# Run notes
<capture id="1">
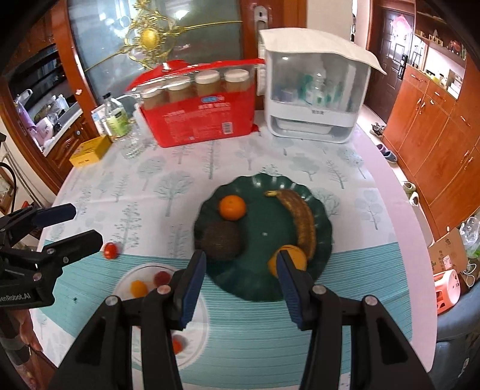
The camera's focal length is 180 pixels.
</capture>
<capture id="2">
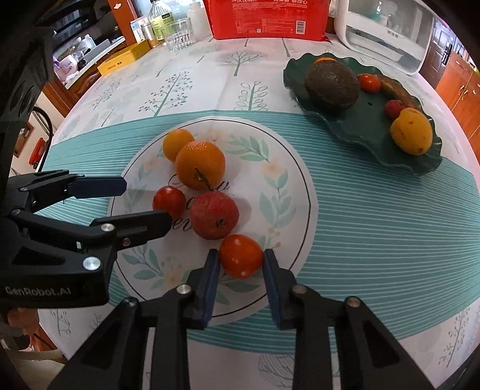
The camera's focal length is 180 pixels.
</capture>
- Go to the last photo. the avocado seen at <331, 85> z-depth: 13.0 centimetres.
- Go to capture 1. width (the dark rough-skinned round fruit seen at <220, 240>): 6.4 centimetres.
